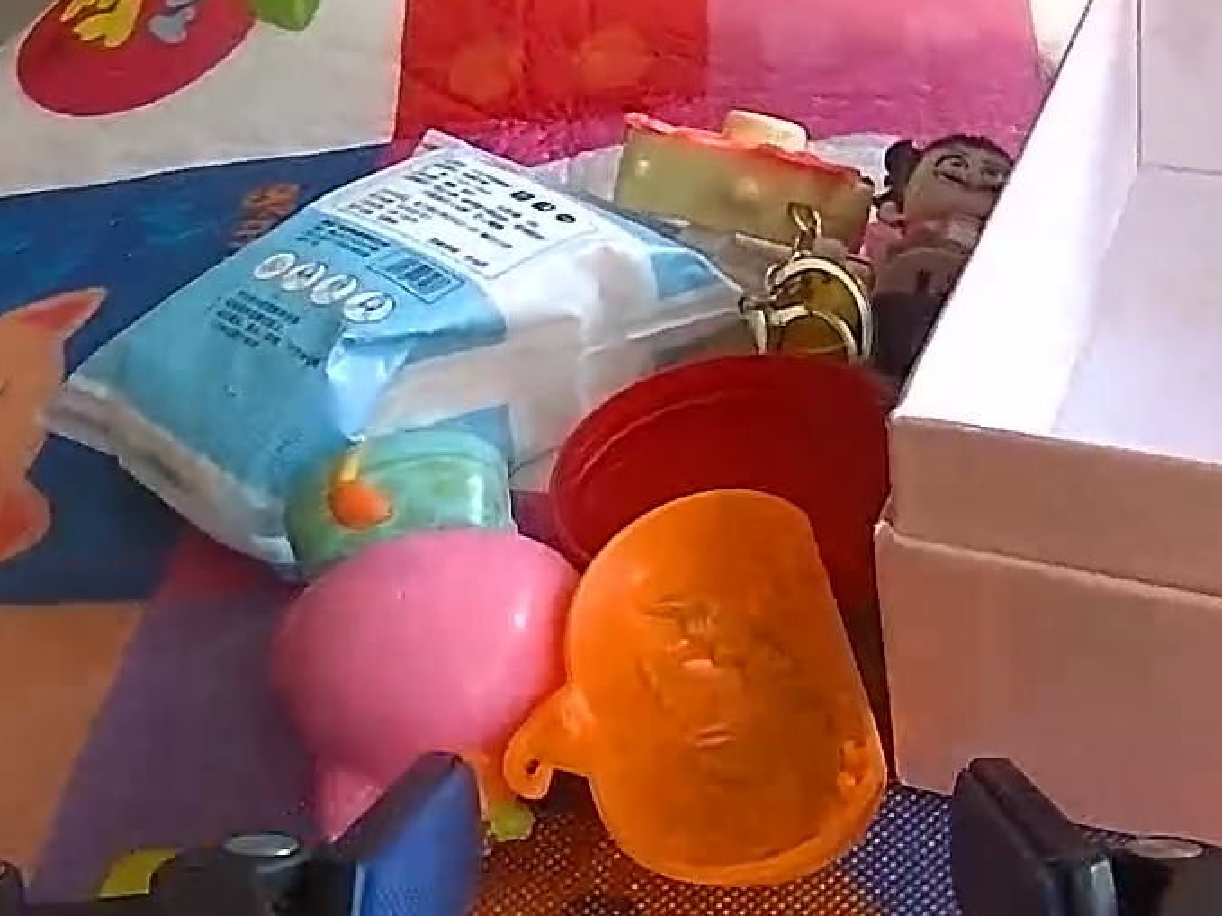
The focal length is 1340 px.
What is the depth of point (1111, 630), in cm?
15.4
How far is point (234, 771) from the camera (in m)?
0.214
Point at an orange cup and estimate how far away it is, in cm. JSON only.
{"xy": [720, 686], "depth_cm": 18.2}
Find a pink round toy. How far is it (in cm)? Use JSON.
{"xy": [414, 645], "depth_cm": 18.8}
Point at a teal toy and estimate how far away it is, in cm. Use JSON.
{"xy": [407, 499], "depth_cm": 20.7}
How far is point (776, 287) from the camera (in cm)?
26.8
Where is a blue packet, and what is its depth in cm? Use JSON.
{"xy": [407, 310], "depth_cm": 23.6}
